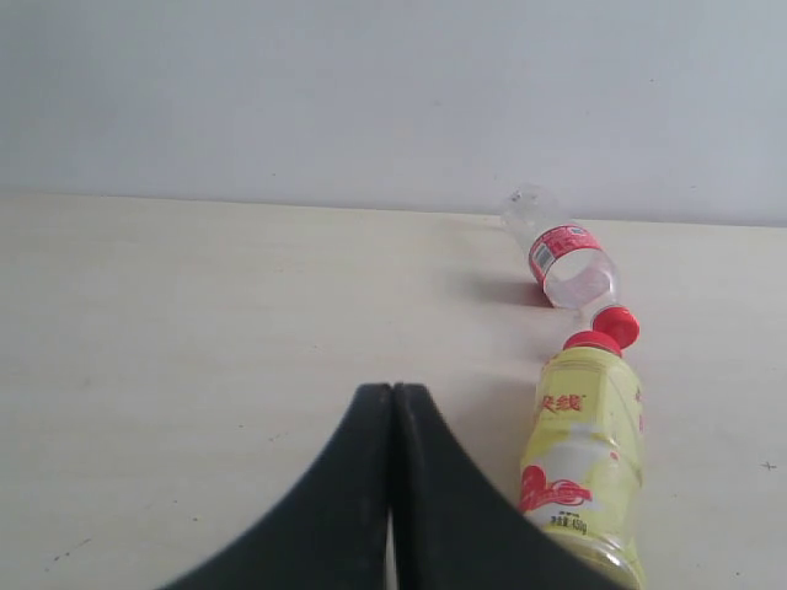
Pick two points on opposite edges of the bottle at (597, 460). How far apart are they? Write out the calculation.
Actual size ≈ 6.2 cm
Endpoints: (521, 461), (640, 460)
Size in the image = √((640 − 521)² + (461 − 460)²) = 119 px
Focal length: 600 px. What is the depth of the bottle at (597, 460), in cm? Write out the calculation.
Depth = focal length × actual size / size in the image = 600 × 6.2 / 119 = 31.3 cm
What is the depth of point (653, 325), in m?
0.538
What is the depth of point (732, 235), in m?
0.733
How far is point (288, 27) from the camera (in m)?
0.588
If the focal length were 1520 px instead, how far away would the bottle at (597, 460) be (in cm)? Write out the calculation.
Depth = focal length × actual size / size in the image = 1520 × 6.2 / 119 = 79.2 cm
